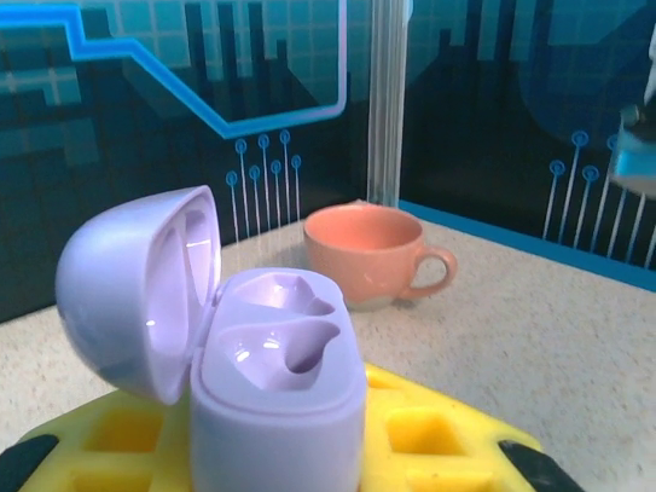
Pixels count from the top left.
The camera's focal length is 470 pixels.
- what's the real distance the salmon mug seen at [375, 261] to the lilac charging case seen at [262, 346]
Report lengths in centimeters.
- Around 36.3 cm.
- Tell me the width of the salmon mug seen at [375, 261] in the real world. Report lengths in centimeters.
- Around 10.8 cm.
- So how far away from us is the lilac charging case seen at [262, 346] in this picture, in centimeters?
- Around 6.5 cm.
